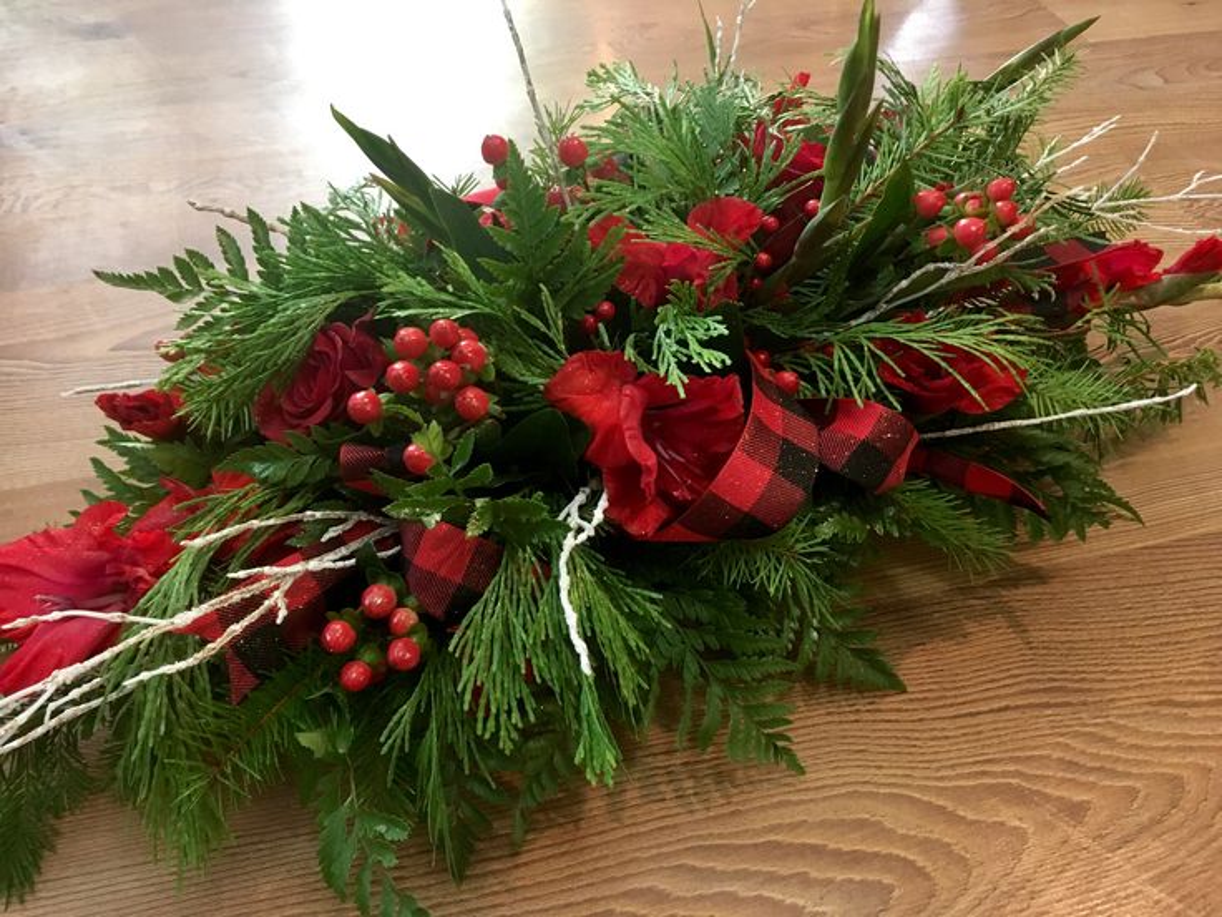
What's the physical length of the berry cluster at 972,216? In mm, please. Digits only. 59
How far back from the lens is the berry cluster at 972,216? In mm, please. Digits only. 755
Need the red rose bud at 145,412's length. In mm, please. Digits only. 52
